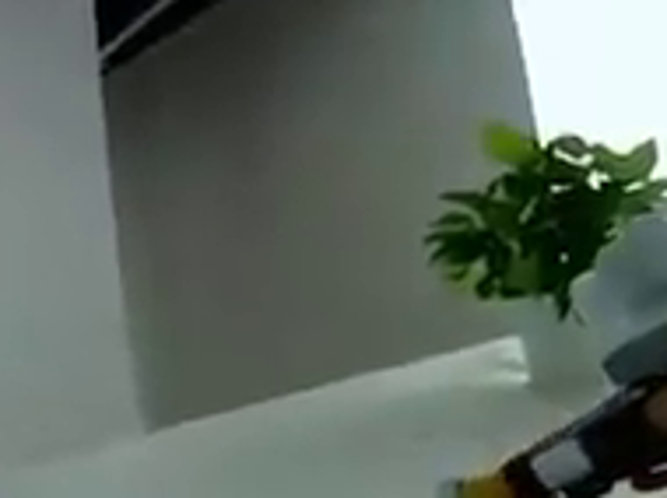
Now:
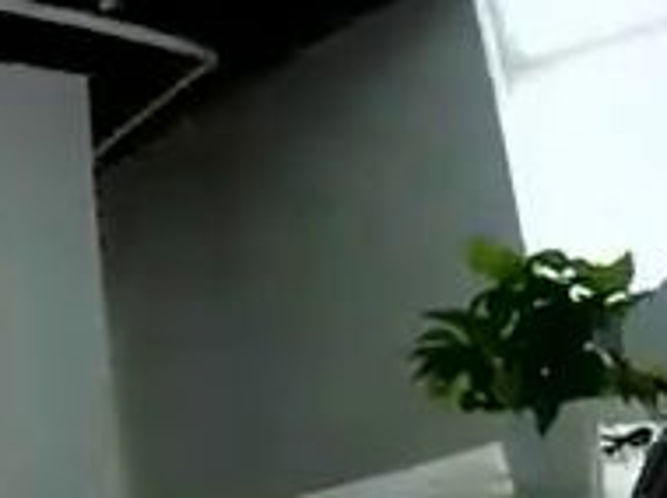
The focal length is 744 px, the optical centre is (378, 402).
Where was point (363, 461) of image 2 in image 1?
[374, 356]
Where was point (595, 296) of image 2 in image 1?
[614, 182]
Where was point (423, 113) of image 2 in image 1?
[435, 9]
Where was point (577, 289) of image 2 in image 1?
[596, 175]
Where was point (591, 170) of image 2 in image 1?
[608, 67]
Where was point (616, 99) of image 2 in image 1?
out of view
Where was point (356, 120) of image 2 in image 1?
[367, 16]
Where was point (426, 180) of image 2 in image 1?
[439, 75]
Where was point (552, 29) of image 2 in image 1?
out of view
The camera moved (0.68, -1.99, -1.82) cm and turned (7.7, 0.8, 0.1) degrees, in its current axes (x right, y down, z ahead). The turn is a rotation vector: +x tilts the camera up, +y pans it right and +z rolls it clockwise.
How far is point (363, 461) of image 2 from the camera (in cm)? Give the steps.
Same point in image 1: (374, 356)
Lens distortion: small
Corrected for the turn = (374, 356) rotated by (-7.7, -0.8, -0.1) degrees = (364, 456)
Parallax in y = 456 - 461 = -5 px, too small to triangulate
Depth ≈ 303.7 cm
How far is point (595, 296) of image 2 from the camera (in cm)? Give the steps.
Same point in image 1: (614, 182)
Lens distortion: too large to triangulate
Depth ≈ 96.5 cm
